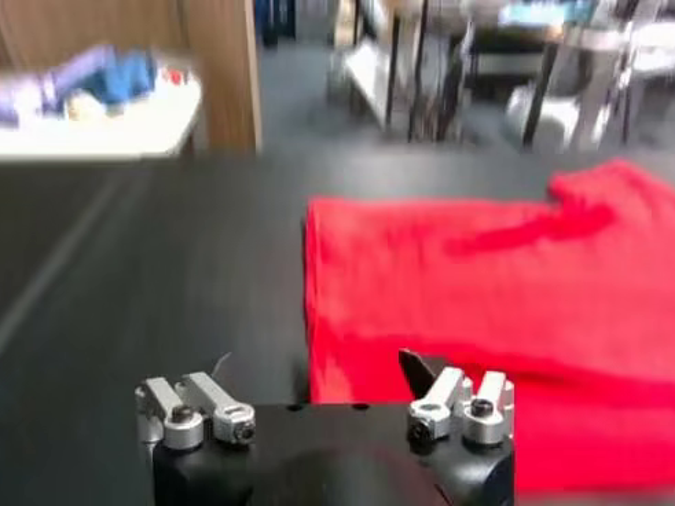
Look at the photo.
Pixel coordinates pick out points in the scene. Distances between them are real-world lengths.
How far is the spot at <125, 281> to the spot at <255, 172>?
26.4 cm
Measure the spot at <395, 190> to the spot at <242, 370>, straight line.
34.2 cm
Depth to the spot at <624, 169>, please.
64.4 cm
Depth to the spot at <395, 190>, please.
58.9 cm
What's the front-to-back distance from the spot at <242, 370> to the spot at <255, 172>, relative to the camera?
28.8 cm
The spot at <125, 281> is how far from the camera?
40.5 cm
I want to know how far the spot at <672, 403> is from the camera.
32.5 cm
